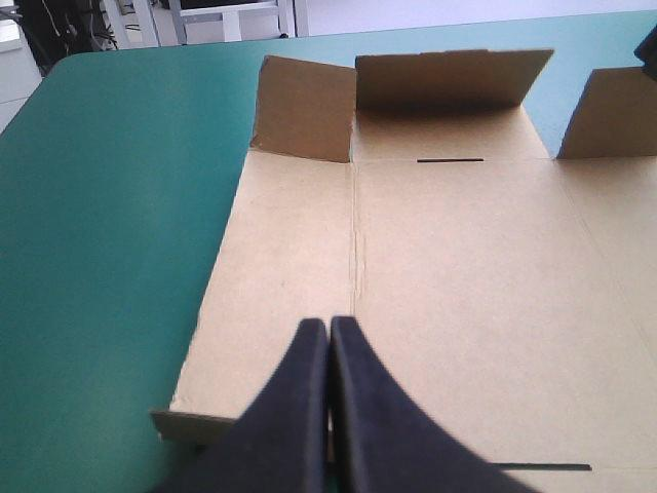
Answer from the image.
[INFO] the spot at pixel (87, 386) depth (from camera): 311 mm.
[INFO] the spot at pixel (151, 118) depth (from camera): 570 mm.
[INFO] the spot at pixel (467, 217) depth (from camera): 413 mm.
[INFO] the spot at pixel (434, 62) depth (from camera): 495 mm.
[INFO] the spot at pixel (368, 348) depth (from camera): 97 mm.
